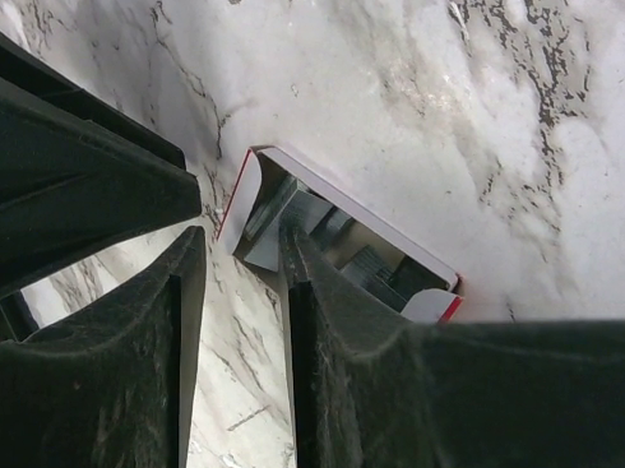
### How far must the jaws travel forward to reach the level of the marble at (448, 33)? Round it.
2cm along the approach axis.

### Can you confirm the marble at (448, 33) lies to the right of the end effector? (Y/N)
Y

